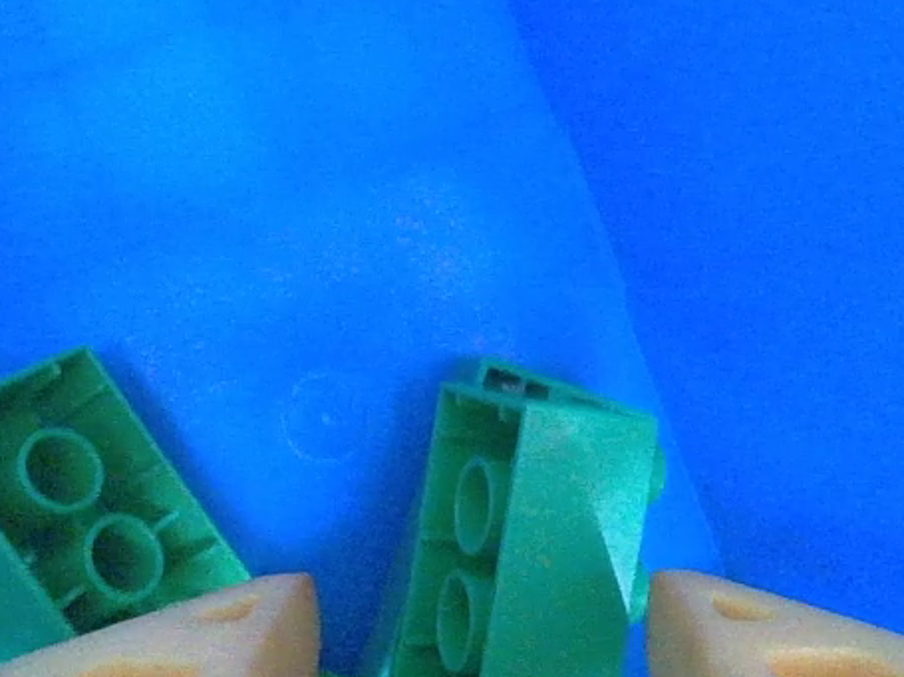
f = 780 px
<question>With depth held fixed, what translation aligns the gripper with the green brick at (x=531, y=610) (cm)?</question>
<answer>right by 0.6, up by 0.1</answer>
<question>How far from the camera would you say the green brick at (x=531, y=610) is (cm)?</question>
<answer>9.3</answer>
